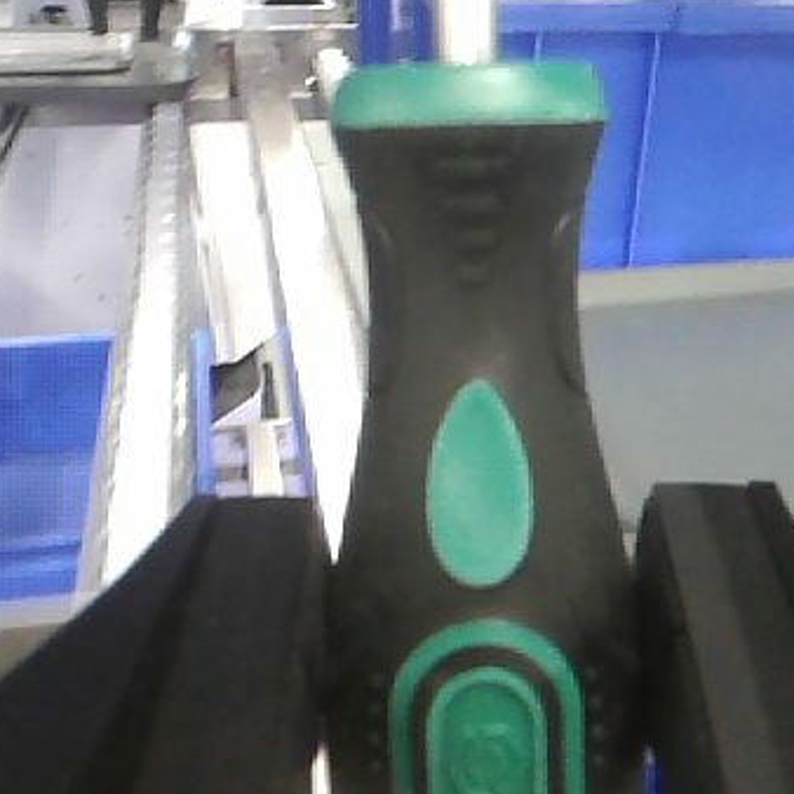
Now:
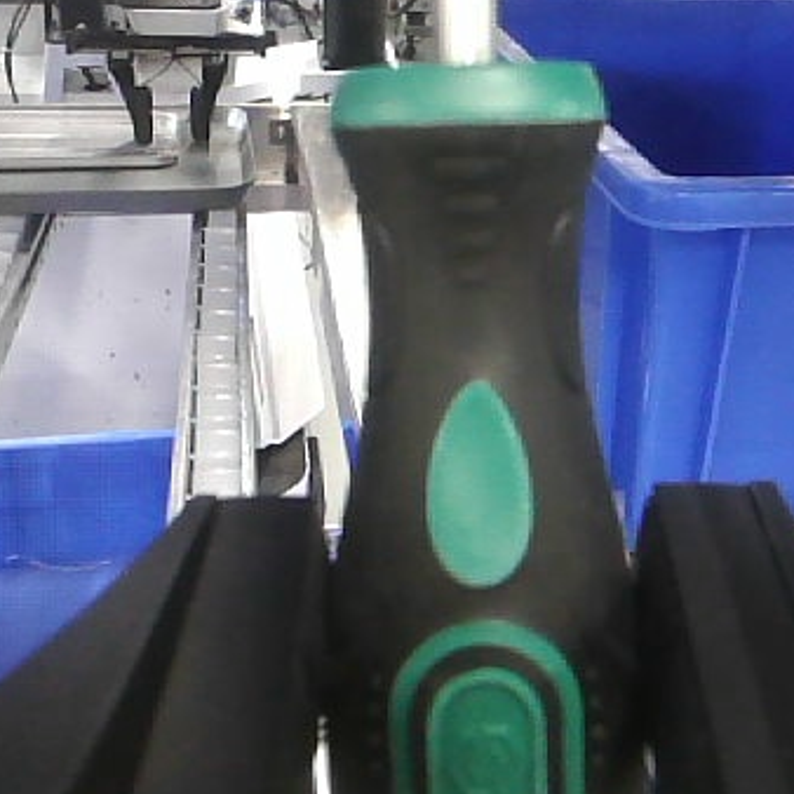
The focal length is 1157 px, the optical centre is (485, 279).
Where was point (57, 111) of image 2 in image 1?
[22, 33]
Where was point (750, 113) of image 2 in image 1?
hidden
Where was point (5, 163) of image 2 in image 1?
out of view
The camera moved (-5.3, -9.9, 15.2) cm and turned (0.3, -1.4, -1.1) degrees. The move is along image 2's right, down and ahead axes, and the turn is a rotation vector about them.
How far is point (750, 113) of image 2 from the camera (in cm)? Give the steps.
In image 1: hidden, so can't triangulate
Depth: about 89.0 cm
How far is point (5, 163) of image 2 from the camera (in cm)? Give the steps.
In image 1: out of view, so can't triangulate
Depth: about 89.3 cm
